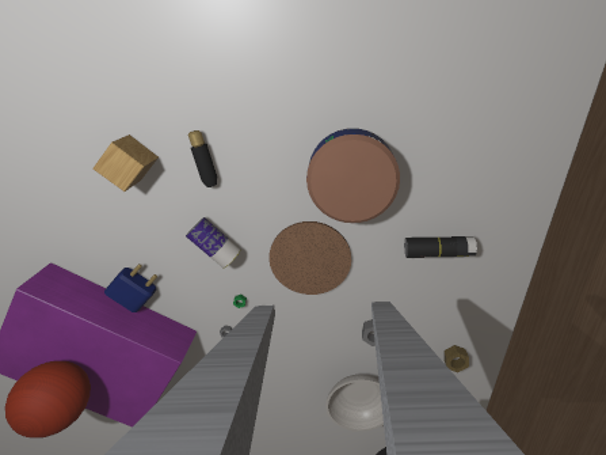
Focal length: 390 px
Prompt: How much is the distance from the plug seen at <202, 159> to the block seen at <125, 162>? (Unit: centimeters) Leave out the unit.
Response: 6.5

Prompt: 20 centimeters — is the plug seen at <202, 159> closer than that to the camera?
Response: No

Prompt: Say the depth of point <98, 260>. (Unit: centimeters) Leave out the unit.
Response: 44.6

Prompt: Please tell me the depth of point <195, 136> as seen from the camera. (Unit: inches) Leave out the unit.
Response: 14.2

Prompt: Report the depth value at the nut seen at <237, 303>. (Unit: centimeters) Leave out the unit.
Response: 45.3

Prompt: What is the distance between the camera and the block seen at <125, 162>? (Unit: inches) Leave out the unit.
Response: 14.1

